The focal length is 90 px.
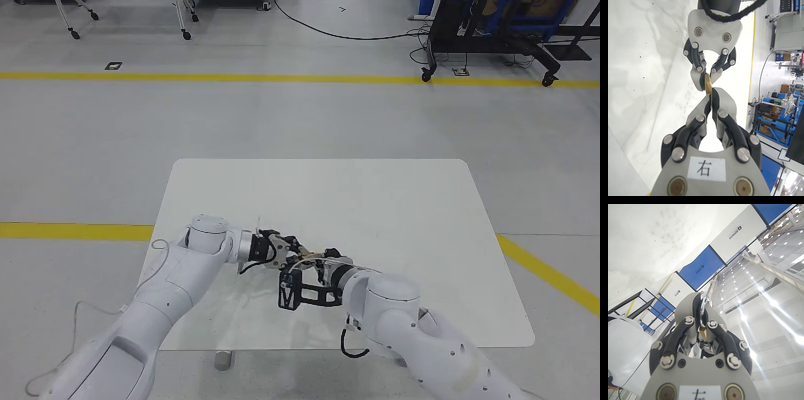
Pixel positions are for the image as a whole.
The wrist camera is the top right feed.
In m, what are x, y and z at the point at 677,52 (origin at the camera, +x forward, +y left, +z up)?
(0.225, 0.073, 0.121)

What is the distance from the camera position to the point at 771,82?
3.15 metres

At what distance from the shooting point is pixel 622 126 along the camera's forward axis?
19.8 centimetres

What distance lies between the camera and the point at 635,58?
17.9 cm

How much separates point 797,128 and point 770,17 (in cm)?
277.9

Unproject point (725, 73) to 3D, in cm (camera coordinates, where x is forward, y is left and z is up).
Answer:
(35.6, -8.4, 10.4)

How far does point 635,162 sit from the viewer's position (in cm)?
23.5

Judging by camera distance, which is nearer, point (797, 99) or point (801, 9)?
point (801, 9)

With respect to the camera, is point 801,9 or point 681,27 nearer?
point 681,27

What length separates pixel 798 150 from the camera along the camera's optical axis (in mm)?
1739

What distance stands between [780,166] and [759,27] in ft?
12.83

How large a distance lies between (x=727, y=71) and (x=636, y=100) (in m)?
0.32

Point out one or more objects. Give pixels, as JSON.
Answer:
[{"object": "brass key", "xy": [709, 90]}]

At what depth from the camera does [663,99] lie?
0.771 feet

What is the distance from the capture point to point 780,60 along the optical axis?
287.6 cm

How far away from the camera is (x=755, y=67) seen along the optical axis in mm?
2014

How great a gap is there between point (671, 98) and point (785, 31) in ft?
11.32

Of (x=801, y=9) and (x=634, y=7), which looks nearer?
(x=634, y=7)
